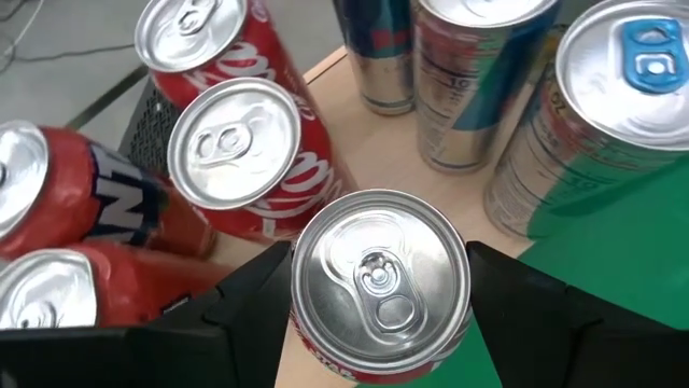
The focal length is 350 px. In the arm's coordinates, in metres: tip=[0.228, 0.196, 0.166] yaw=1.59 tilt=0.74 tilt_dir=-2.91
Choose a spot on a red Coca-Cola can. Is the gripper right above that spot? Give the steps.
Red Coca-Cola can: at (376, 281)
Where the gripper would land: (379, 258)
Error right in the picture: about -0.001 m
Error up in the picture: about -0.008 m
Picture right, in the arm's axes = (cos(yaw), sin(yaw)) = (cos(1.59), sin(1.59)) = (-0.019, 1.000)
Picture up, in the arm's axes = (-sin(yaw), cos(yaw)) = (-1.000, -0.019)
Move = error right * picture right + error up * picture up = -0.001 * (-0.019, 1.000) + (-0.008) * (-1.000, -0.019) = (0.008, -0.001) m
Target = tip + move = (0.228, 0.196) + (0.008, -0.001) = (0.236, 0.195) m
Length of the move = sqrt(0.008^2 + (-0.001)^2) = 0.008 m
Lined up (within 0.02 m)? 0.008 < 0.02, so yes
